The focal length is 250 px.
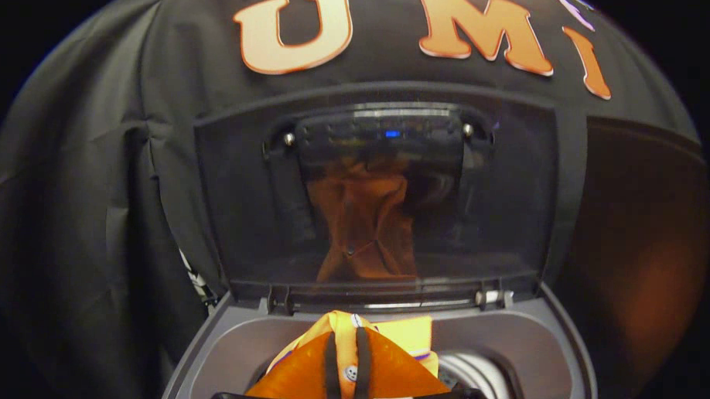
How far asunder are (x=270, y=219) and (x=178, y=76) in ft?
2.156

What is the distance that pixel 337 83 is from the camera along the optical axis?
20.99 inches

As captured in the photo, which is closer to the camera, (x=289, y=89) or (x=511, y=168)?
(x=511, y=168)

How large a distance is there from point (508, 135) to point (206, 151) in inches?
12.98

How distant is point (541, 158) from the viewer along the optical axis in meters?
0.221

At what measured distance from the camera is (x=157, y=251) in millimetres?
539

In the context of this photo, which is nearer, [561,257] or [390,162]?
[390,162]

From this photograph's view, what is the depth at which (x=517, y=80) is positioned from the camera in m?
0.461

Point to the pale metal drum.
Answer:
(484, 387)

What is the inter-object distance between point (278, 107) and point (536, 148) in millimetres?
275

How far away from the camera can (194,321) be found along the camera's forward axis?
2.024 ft

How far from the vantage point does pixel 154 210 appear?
0.535 meters

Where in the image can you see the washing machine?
[546,360]

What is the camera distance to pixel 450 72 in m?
0.485

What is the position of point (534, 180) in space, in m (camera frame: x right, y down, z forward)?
(0.197, -0.032, 0.230)

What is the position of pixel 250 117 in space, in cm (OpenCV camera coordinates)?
(-10.8, -10.3, 24.0)

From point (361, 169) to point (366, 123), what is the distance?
0.052 meters

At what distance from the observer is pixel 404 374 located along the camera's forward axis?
78 mm

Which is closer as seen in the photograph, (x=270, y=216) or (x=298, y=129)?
(x=298, y=129)
